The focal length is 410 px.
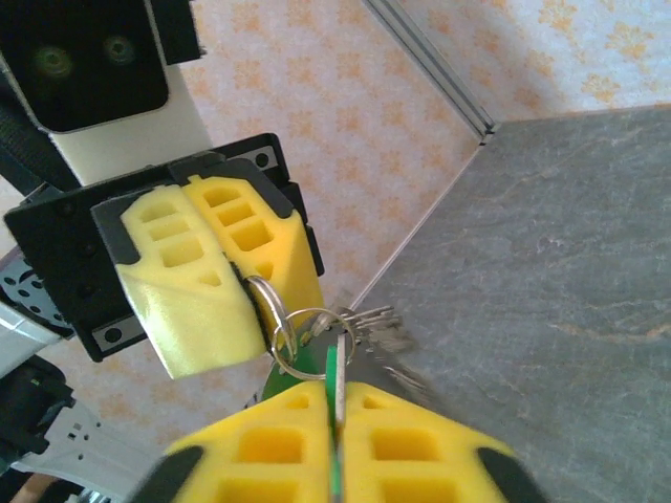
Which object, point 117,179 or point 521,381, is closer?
point 117,179

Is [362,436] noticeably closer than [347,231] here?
Yes

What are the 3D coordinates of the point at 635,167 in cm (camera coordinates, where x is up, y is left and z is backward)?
(9.7, -35.5, -48.6)

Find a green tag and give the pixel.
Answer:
[305,365]

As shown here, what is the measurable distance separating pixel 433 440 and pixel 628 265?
1.474 feet

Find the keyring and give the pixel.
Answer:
(275,333)

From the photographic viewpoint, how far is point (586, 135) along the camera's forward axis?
23.02 inches

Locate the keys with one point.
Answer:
(369,320)

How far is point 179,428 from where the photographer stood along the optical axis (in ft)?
2.729

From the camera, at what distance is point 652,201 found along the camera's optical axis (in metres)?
0.442

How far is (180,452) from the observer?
63 mm

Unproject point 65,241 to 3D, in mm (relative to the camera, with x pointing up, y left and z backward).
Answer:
(2, 94, -139)

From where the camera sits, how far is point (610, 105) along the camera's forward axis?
0.580 meters

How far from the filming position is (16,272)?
0.231 m

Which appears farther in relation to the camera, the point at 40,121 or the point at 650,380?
the point at 650,380

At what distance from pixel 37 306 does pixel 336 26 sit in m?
0.673

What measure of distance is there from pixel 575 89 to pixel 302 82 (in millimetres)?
443

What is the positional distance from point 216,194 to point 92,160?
0.175ft

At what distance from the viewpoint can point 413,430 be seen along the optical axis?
7.0 cm

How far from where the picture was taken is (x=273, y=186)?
13.4 centimetres
